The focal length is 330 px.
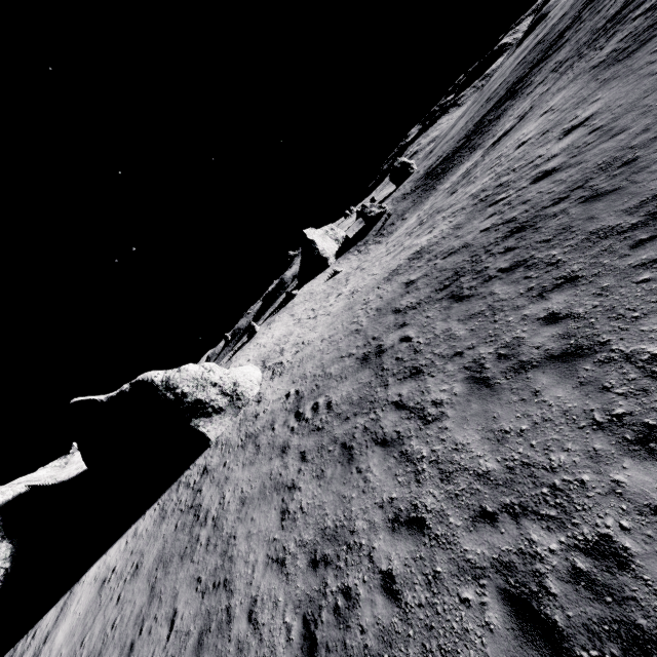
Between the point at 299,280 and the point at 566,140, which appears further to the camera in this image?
the point at 299,280

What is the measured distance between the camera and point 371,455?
8.21 metres

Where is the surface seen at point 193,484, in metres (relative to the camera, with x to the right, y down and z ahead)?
(-6.87, 7.92, 16.72)

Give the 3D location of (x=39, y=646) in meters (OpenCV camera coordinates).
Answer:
(-12.77, 14.04, 14.52)

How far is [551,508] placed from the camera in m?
4.38

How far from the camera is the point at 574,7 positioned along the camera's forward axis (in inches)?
1507

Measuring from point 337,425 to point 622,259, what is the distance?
8258 millimetres

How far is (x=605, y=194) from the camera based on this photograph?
318 inches

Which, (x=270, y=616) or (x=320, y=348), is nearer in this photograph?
(x=270, y=616)

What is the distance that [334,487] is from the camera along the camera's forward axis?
849 centimetres

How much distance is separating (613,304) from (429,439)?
4.18m

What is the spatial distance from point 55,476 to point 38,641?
9.16 metres

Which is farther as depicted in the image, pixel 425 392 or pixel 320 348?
pixel 320 348

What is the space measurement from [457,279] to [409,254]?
9069mm

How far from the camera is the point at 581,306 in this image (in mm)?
6293

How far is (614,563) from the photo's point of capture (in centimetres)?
356

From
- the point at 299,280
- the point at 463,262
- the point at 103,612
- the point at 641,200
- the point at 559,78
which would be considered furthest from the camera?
the point at 299,280

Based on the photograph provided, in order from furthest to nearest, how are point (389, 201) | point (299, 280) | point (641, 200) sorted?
point (389, 201) > point (299, 280) > point (641, 200)

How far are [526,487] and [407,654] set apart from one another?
284 centimetres

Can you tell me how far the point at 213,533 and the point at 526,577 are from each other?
10.9 m

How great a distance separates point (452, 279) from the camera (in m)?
11.8

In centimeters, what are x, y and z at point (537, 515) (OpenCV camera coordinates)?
(283, 254, 445)

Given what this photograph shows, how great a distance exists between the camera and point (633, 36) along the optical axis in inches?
575
